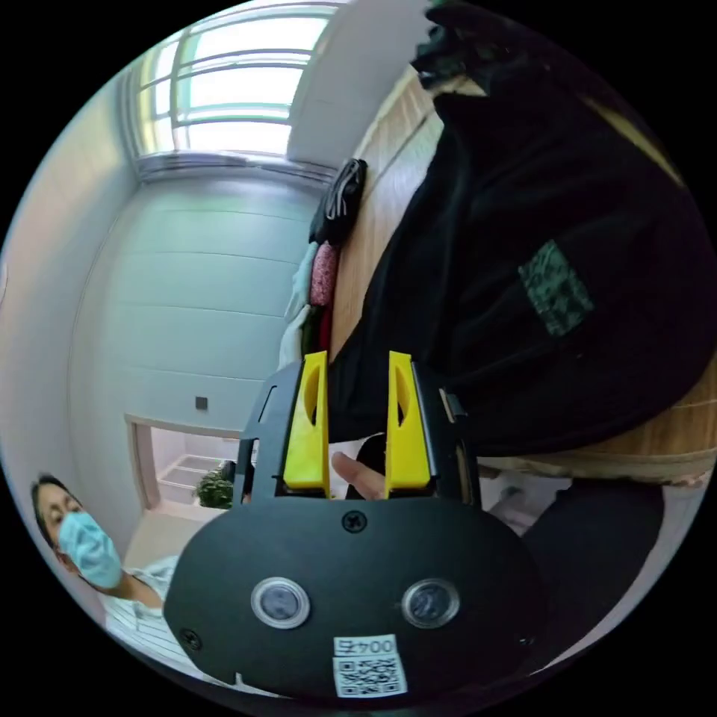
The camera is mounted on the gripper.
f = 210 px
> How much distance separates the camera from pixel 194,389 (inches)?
91.4in
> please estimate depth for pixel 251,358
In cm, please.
266.8cm
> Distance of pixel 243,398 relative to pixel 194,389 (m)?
0.738m
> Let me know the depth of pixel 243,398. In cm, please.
257.3cm
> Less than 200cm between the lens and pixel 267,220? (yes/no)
no
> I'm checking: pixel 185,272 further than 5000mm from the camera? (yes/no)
no
